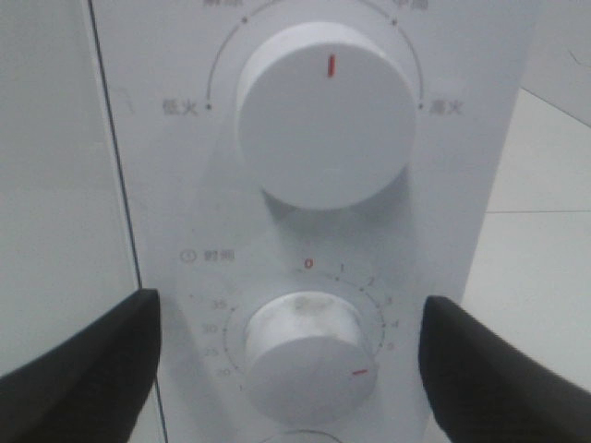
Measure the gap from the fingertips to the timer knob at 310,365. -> 0.013 metres
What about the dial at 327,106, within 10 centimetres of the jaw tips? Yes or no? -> yes
